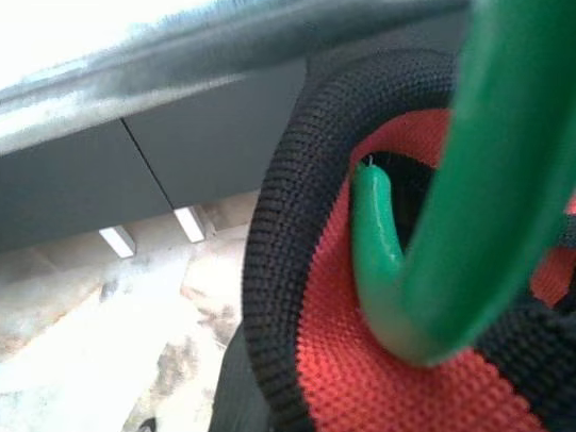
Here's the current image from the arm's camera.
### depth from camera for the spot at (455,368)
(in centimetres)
approx. 6.0 centimetres

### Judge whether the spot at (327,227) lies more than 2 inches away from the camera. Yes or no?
yes

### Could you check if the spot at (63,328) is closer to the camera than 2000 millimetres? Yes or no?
yes

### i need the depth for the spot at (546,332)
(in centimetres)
approx. 5.9 centimetres

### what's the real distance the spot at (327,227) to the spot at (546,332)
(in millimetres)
approx. 35 millimetres

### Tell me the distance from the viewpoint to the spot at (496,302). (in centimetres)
approx. 6.1 centimetres

